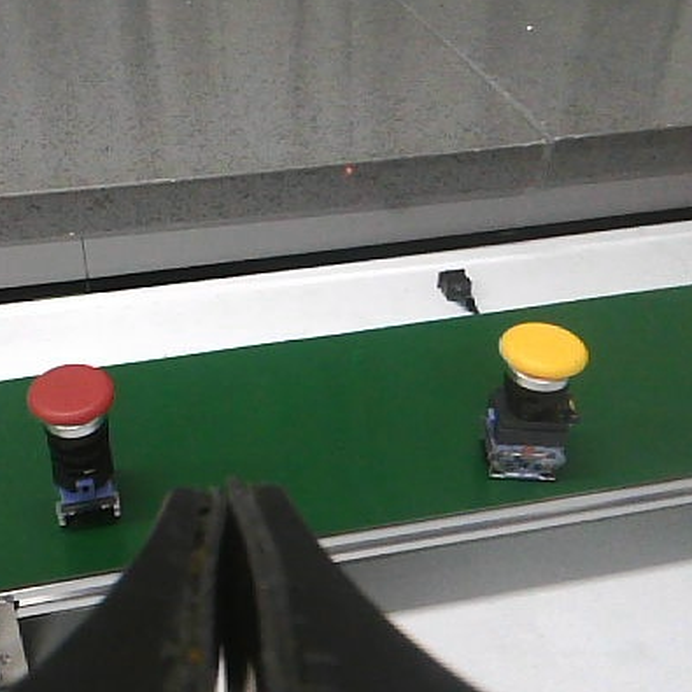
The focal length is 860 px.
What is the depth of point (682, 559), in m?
0.471
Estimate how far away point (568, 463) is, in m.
0.435
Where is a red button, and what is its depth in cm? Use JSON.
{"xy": [69, 395], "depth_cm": 37.4}
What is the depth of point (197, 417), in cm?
47.5
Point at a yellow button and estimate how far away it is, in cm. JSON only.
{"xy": [543, 351], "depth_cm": 39.4}
